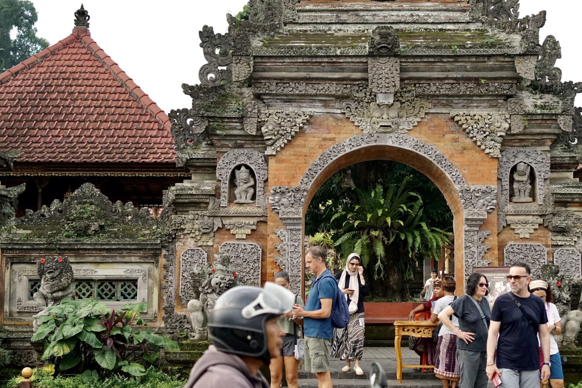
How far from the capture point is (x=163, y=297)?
11881 mm

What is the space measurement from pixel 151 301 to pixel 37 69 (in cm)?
842

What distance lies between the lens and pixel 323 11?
12.9 m

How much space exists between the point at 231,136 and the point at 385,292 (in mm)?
6966

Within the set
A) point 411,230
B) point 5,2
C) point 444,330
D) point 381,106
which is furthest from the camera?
point 5,2

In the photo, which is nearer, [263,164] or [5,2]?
[263,164]

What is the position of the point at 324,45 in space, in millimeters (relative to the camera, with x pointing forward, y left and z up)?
(11894, -514, 2297)

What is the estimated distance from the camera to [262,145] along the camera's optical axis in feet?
38.8

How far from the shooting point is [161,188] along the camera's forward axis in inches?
649

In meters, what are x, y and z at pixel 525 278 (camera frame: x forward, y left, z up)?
(6.83, -2.09, -0.75)

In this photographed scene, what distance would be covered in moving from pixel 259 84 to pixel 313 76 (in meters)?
0.83

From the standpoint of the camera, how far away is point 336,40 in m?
12.1

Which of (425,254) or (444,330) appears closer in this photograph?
(444,330)

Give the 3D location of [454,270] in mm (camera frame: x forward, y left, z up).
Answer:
(16311, -3468, -1622)

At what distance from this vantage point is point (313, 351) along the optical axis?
8130 millimetres

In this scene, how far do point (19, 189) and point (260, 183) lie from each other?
154 inches

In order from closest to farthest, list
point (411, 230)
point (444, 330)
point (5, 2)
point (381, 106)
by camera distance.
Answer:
point (444, 330) → point (381, 106) → point (411, 230) → point (5, 2)

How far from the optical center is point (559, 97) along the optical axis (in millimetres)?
11626

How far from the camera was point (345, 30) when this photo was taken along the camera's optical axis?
12.5m

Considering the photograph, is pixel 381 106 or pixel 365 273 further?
pixel 365 273

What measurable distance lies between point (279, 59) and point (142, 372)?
4921 mm

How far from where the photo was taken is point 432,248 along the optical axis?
16138 millimetres

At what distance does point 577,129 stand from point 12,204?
9.03 metres
